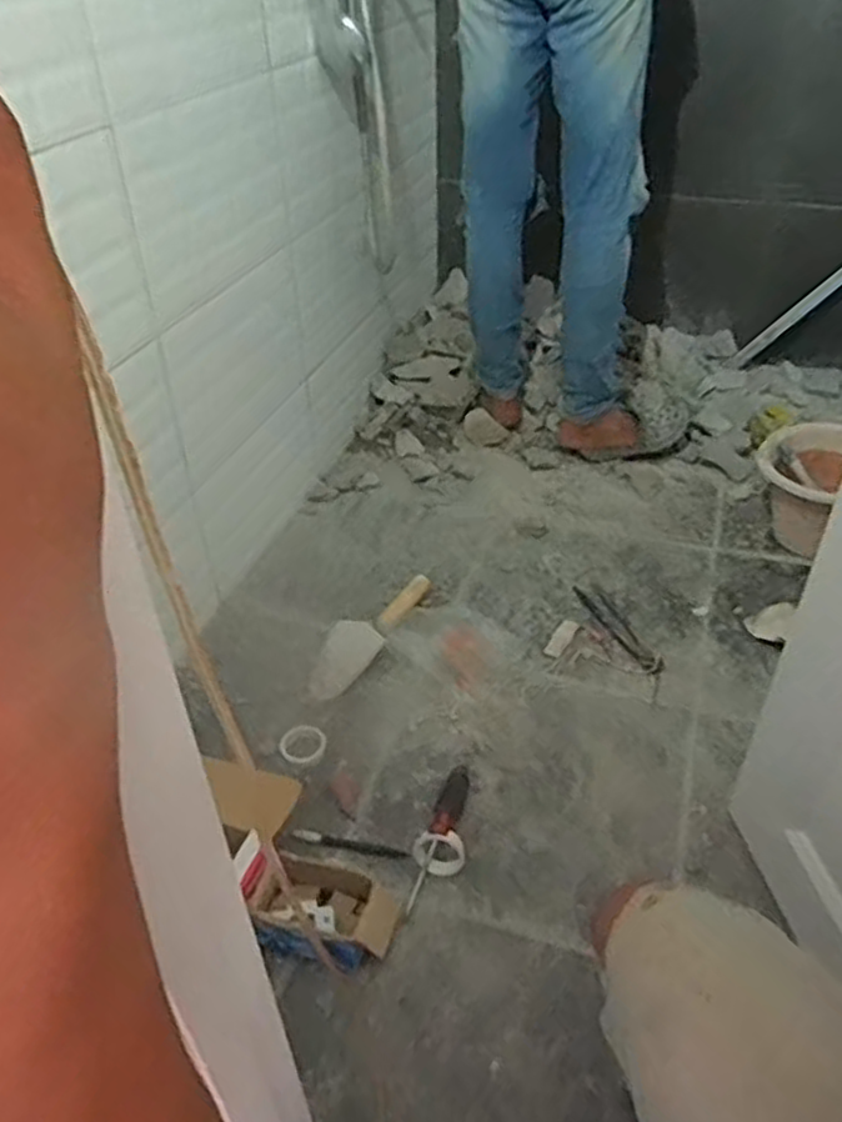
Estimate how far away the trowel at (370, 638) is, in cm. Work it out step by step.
Edge pixels: (418, 575), (317, 701)
Physical span across the line of sight ≈ 25.2 cm
Span in the image = √((418 - 317)² + (701 - 575)²) = 161 px
Focal length ≈ 830 px
Distance from the camera = focal length × physical span / span in the image = 830 × 25.2 / 161 = 129.9 cm
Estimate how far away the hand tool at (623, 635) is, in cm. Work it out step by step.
Edge pixels: (577, 586), (652, 675)
Physical span across the line of sight ≈ 18.4 cm
Span in the image = √((652 - 577)² + (675 - 586)²) = 116 px
Distance from the camera = focal length × physical span / span in the image = 830 × 18.4 / 116 = 131.7 cm
